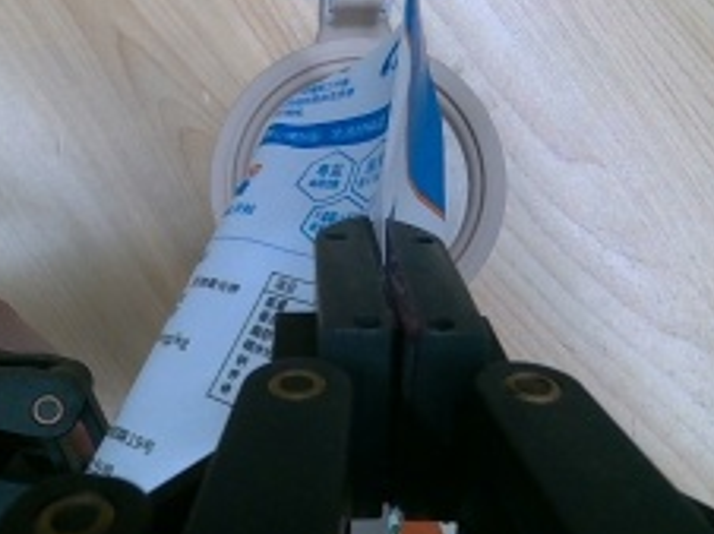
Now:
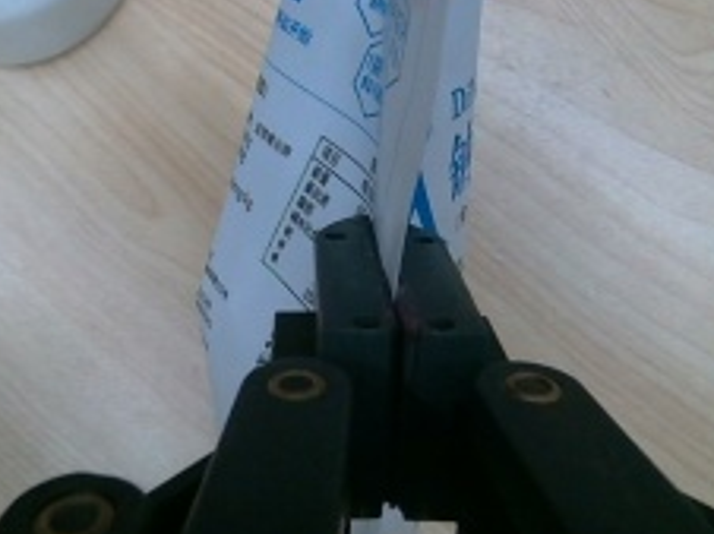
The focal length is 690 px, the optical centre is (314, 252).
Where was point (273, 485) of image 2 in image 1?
on the gripper
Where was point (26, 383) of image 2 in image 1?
out of view
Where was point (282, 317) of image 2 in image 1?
on the gripper
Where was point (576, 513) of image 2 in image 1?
on the gripper
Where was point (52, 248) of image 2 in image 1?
hidden
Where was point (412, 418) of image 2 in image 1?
on the gripper
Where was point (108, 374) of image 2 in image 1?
out of view
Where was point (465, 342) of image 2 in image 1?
on the gripper
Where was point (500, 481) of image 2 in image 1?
on the gripper
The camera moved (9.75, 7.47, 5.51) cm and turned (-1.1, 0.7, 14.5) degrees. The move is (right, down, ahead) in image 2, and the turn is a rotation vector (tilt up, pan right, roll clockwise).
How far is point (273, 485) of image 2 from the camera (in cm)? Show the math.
Match in image 1: it moves with the camera, so can't triangulate
Depth by eye: about 5.8 cm
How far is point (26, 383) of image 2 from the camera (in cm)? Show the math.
Match in image 1: out of view, so can't triangulate
Depth by eye: about 21.6 cm
